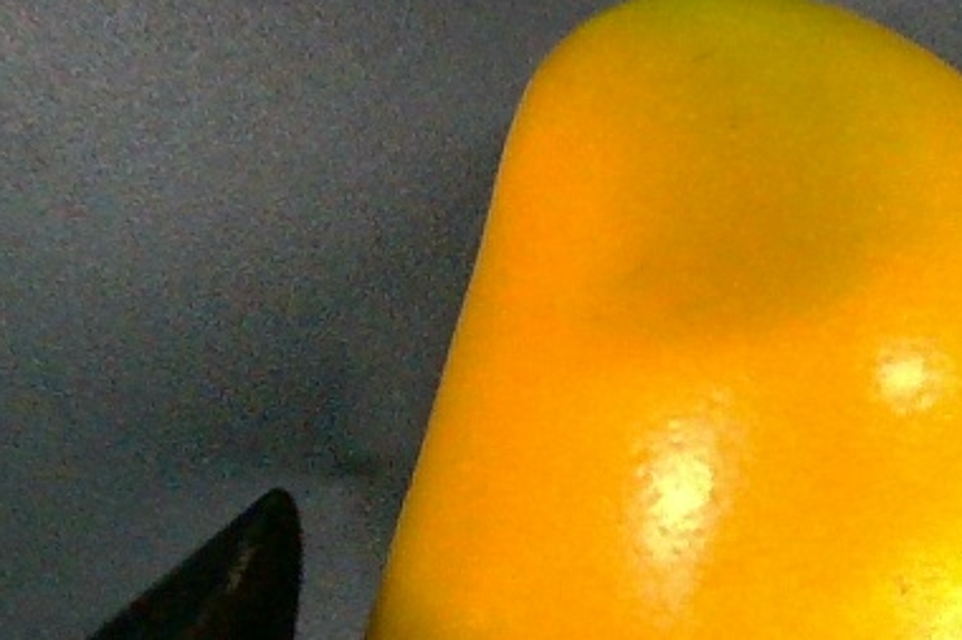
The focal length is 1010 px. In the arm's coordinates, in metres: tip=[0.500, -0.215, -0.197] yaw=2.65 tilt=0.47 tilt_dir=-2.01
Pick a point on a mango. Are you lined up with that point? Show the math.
Mango: at (796, 499)
Where the gripper would land: (671, 534)
Gap right in the image ≈ 0.006 m
Gap up in the image ≈ 0.012 m
Image right, in the arm's axes = (cos(yaw), sin(yaw)) = (cos(2.65), sin(2.65)) = (-0.882, 0.472)
Image up, in the arm's axes = (-sin(yaw), cos(yaw)) = (-0.472, -0.882)
Move = gap right * image right + gap up * image up = 0.006 * (-0.882, 0.472) + 0.012 * (-0.472, -0.882) = (-0.011, -0.008) m
Target = tip + move = (0.500, -0.215) + (-0.011, -0.008) = (0.489, -0.223) m
Length of the move = sqrt((-0.011)^2 + (-0.008)^2) = 0.014 m
Lined up (within 0.02 m)? 0.014 < 0.02, so yes
